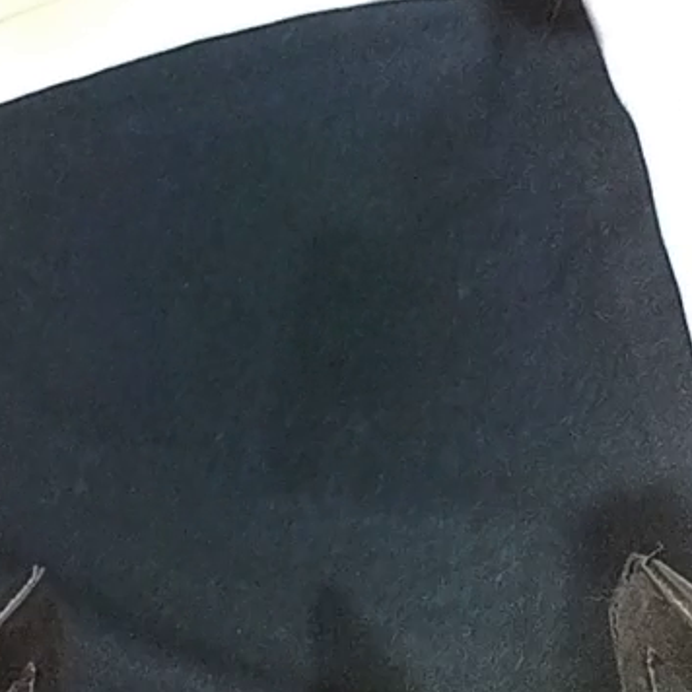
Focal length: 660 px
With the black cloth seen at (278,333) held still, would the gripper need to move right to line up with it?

no

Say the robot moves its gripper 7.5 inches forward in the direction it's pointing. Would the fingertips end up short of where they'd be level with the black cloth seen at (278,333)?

no

